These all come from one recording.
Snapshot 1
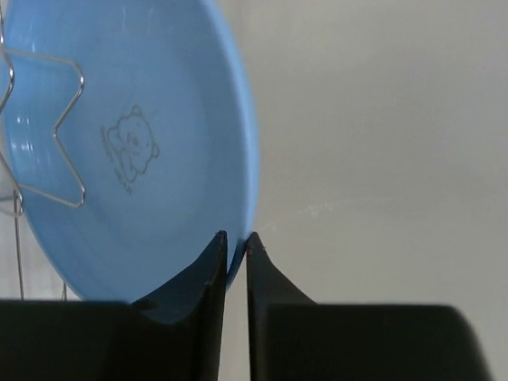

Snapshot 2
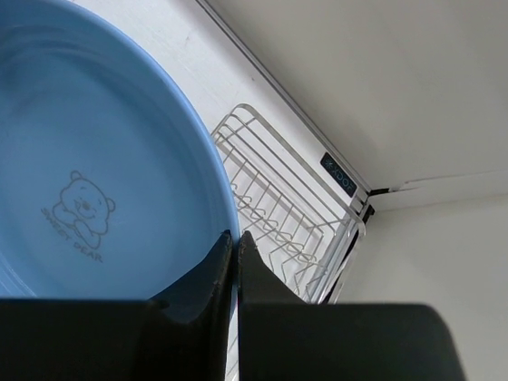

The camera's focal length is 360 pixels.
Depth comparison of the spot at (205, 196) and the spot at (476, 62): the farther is the spot at (476, 62).
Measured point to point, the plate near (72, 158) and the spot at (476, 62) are 514 millimeters apart.
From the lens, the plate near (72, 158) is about 182 millimeters away.
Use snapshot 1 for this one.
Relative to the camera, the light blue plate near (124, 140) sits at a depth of 197 millimeters.
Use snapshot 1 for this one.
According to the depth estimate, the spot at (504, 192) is 214 millimeters from the camera.
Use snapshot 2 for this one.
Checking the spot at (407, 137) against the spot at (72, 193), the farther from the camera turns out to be the spot at (407, 137).
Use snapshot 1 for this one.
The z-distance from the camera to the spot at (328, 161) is 289 millimeters.
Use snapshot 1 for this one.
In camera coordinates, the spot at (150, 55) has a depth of 169 millimeters.
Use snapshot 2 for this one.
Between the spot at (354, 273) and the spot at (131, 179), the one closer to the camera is the spot at (131, 179).
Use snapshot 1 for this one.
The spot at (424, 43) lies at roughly 233 millimeters from the camera.
